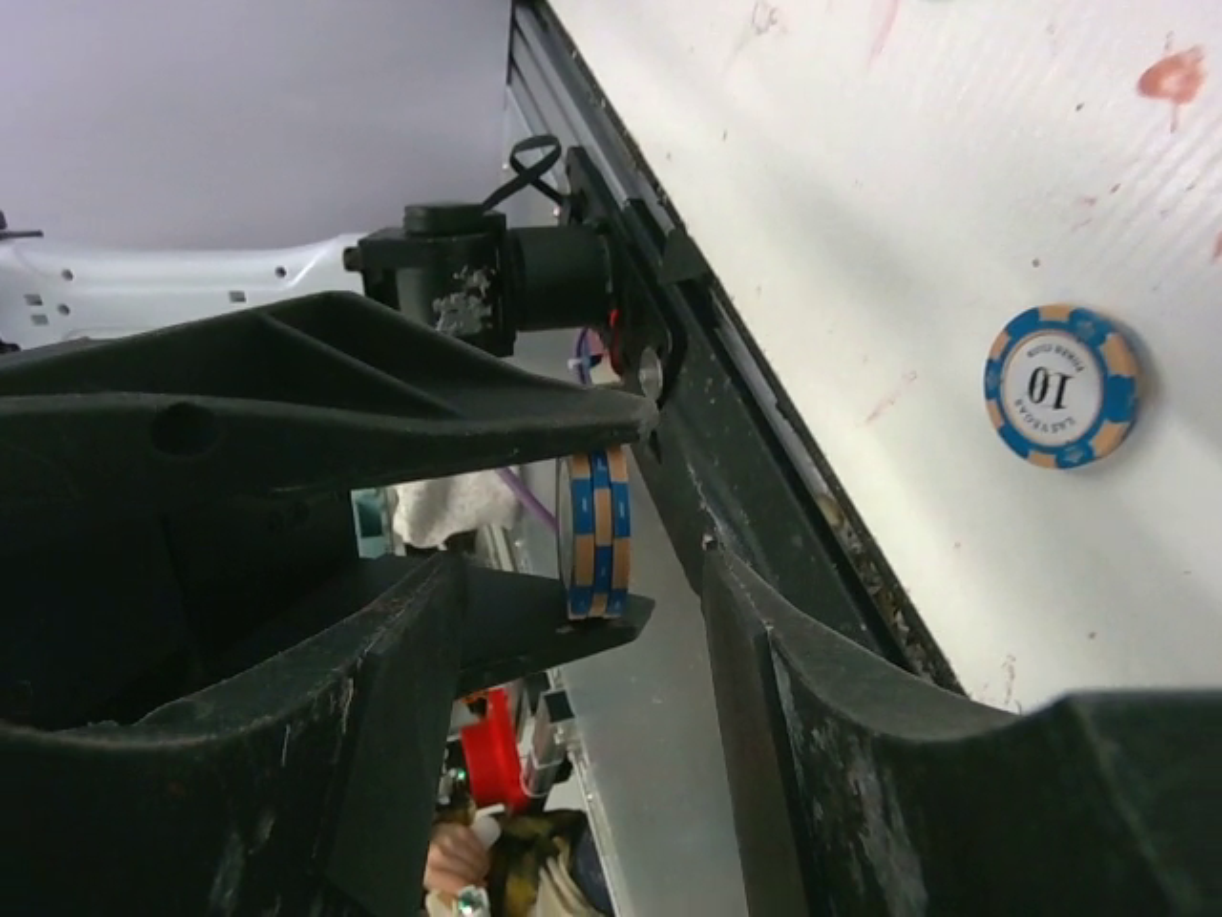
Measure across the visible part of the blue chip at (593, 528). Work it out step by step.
Actual size ≈ 3.1 cm
Edge pixels: (593, 453), (593, 616)
Size in the image = 616 - 453 = 163 px
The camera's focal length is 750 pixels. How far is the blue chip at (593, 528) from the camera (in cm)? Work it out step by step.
Depth = focal length × actual size / size in the image = 750 × 3.1 / 163 = 14.3 cm
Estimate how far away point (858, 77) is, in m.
0.240
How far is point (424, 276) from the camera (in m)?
0.392
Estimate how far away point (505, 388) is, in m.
0.156
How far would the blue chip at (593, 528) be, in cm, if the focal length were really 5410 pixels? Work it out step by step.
Depth = focal length × actual size / size in the image = 5410 × 3.1 / 163 = 102.9 cm
